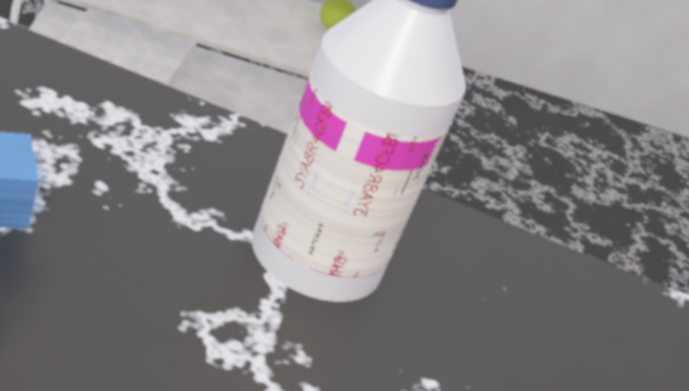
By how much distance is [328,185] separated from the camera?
50.7 cm

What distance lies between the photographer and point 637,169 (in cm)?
264.2

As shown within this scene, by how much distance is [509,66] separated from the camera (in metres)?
2.782

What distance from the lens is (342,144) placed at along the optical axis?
1.624 feet
